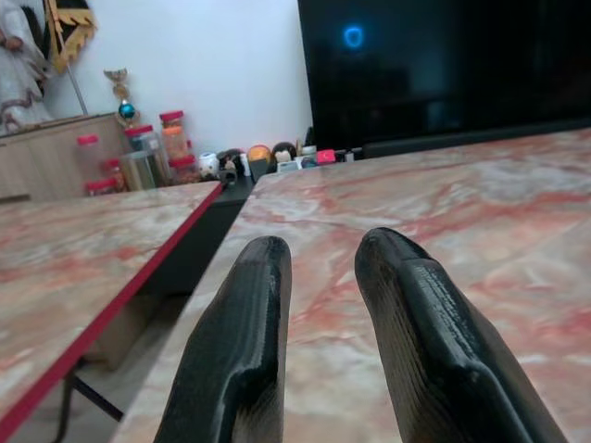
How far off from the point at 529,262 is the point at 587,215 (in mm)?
139

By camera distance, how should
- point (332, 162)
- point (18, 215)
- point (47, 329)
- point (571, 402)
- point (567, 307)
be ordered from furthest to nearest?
1. point (332, 162)
2. point (18, 215)
3. point (47, 329)
4. point (567, 307)
5. point (571, 402)

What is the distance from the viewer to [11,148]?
107.1 cm

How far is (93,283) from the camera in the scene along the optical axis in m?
0.494

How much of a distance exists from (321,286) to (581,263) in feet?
0.809

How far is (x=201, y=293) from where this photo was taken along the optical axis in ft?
1.376

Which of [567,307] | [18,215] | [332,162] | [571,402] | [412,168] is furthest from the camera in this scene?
[332,162]

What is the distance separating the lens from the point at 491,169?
25.32 inches

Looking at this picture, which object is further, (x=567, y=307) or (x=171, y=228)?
(x=171, y=228)

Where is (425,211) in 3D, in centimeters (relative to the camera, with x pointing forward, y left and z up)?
(51.9, -18.2, 1.4)

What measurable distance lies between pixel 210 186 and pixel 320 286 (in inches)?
21.60

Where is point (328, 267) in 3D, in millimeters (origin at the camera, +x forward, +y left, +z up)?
(421, -37, -52)

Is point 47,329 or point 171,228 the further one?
point 171,228

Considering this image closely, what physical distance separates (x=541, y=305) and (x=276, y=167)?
3.406 ft

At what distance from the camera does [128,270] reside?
512mm

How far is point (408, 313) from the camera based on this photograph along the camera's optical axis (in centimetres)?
6.7

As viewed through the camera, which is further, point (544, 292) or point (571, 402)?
point (544, 292)

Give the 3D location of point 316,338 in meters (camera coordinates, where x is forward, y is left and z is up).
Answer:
(0.314, -0.018, -0.099)

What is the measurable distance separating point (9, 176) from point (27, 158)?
7.0 cm

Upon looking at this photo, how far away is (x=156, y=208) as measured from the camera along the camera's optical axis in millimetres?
783

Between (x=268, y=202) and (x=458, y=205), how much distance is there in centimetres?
32.3

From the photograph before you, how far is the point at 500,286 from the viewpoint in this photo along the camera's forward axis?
334 mm

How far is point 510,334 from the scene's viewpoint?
11.00 inches
